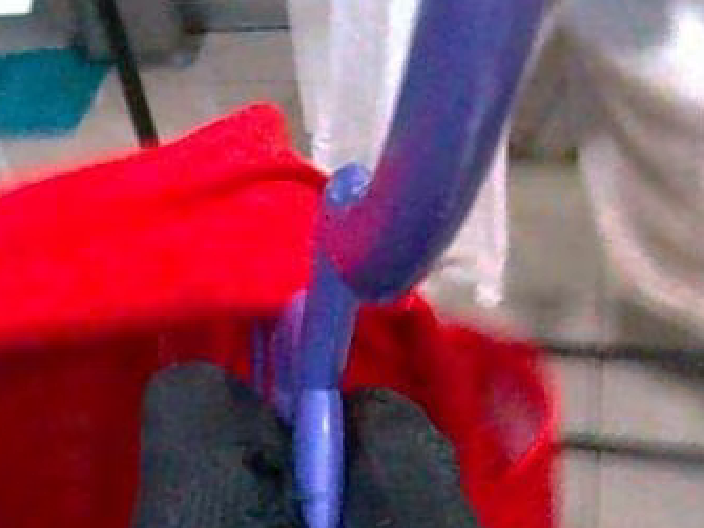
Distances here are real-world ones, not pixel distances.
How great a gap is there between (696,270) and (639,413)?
330 mm

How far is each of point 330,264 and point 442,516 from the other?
0.022m

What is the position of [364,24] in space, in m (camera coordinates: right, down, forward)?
(0.008, -0.204, 0.759)

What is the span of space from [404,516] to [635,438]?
982mm

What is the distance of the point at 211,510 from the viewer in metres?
0.065

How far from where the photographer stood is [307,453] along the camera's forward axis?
0.075m

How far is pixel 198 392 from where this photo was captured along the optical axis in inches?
3.21

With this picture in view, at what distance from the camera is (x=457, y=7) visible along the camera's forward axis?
0.055 metres

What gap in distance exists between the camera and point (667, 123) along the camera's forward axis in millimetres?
650

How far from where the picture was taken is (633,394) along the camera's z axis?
1.027 m

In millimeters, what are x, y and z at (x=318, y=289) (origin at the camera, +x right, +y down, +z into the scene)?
(-3, 2, 73)

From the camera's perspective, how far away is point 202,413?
7.8 cm

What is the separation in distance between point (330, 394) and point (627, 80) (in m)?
0.625

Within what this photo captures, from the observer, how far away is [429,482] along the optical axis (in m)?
0.072

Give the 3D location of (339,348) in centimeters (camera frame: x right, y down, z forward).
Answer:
(-0.1, 0.8, 7.7)

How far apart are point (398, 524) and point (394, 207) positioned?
0.026 m

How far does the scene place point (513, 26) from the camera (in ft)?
0.180
